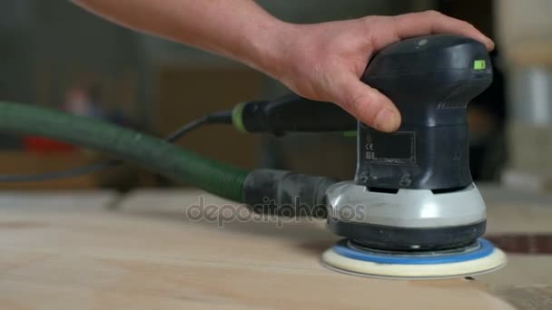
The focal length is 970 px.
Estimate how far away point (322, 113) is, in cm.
87.9
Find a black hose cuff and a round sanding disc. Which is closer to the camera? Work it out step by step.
Black hose cuff: pixel (286, 193), depth ≈ 92.3 cm
Round sanding disc: pixel (414, 263), depth ≈ 77.4 cm
Depths: 77.4 < 92.3
Closer to the camera: round sanding disc
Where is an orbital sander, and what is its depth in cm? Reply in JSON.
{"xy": [397, 166], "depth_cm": 79.4}
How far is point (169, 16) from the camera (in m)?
0.90
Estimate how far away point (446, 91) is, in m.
0.76
